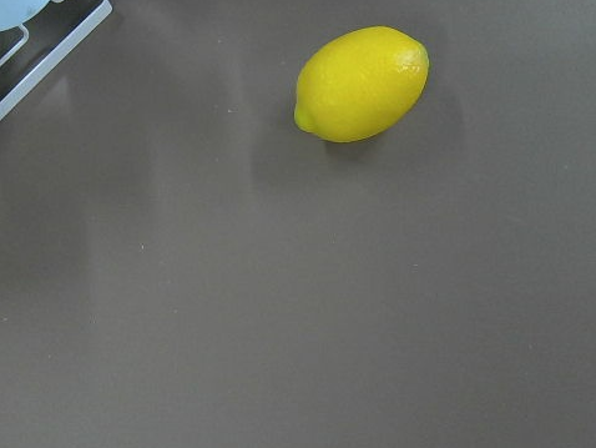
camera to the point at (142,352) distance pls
14.7 inches
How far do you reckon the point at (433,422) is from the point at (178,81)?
11.0 inches
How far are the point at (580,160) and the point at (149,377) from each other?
12.4 inches
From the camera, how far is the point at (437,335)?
14.8 inches
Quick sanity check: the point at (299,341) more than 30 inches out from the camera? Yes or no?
no
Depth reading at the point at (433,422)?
14.6 inches
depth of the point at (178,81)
15.7 inches
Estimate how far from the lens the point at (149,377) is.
14.6 inches
